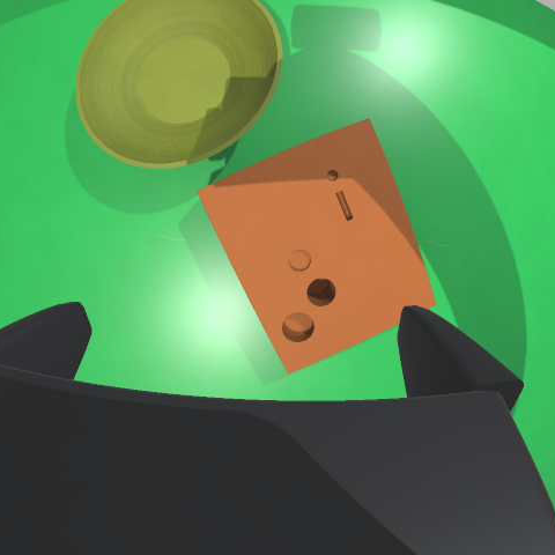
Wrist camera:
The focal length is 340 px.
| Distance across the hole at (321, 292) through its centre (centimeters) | 2 cm |
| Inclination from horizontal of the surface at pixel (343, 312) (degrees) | 0 deg |
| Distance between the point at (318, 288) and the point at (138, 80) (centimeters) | 25 cm |
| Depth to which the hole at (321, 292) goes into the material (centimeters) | 3 cm |
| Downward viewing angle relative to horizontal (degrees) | 76 deg |
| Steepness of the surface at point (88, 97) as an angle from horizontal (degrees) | 56 deg |
